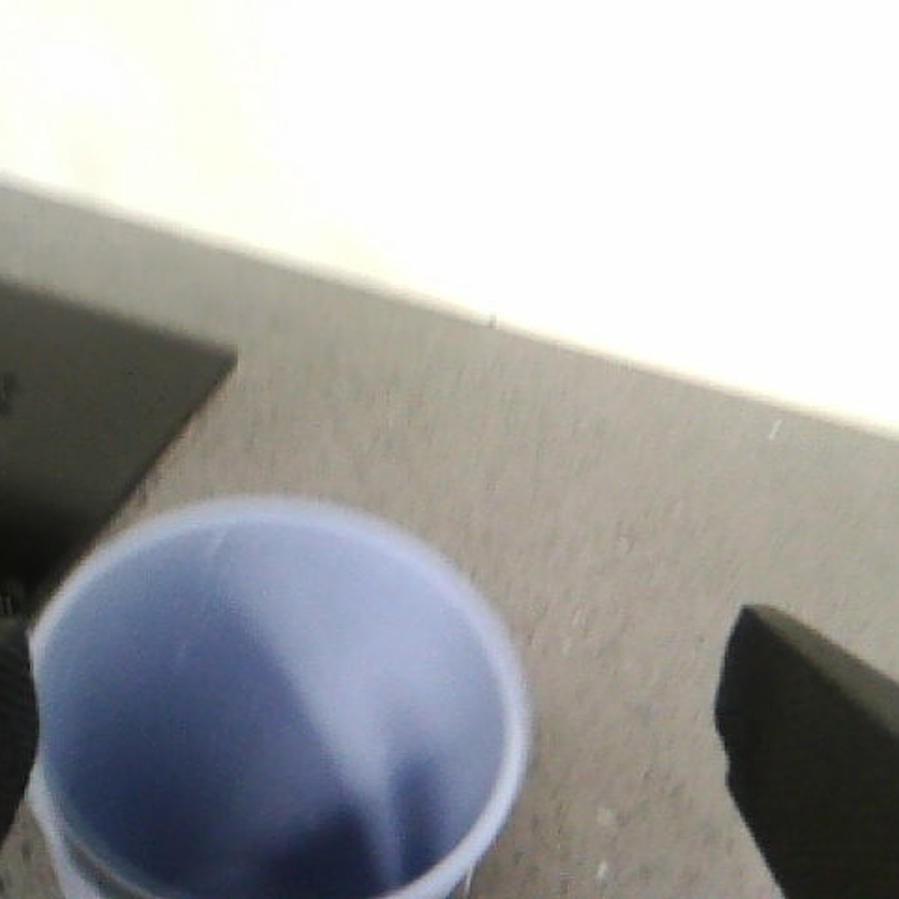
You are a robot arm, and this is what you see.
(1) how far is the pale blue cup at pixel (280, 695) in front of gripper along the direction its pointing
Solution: 0.078 m
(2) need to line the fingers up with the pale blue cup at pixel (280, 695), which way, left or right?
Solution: Left
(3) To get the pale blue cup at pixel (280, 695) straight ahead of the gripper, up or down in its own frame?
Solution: Down
